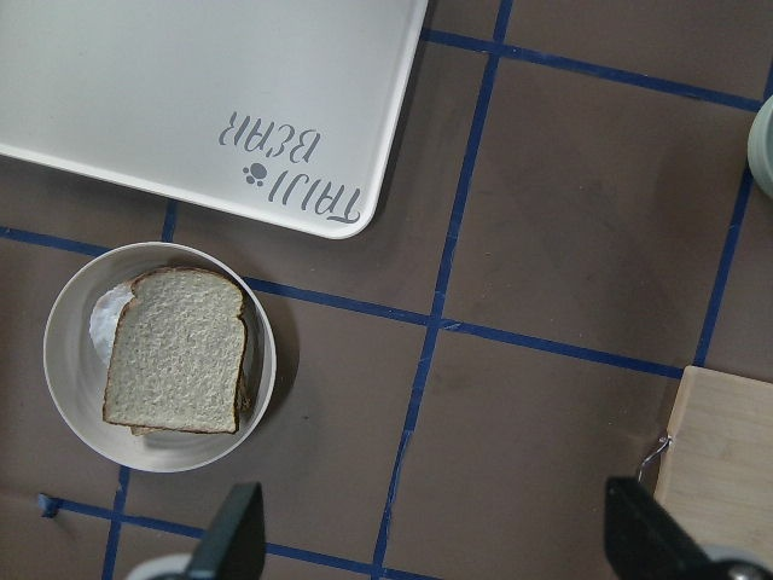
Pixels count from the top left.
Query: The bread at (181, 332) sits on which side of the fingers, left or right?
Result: left
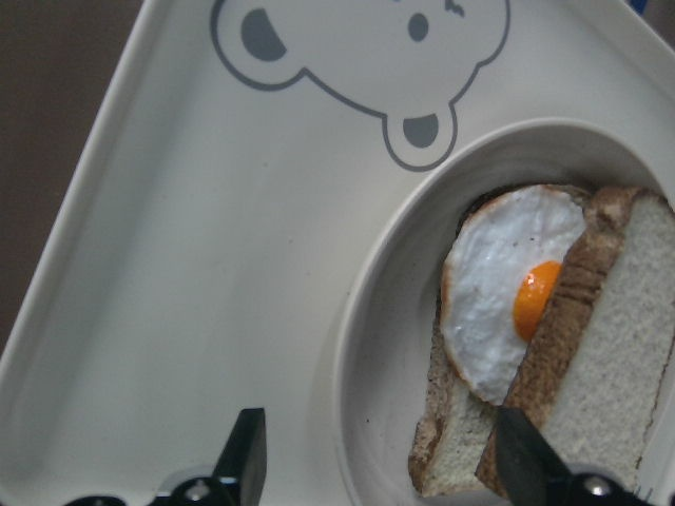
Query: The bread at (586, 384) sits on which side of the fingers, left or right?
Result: right
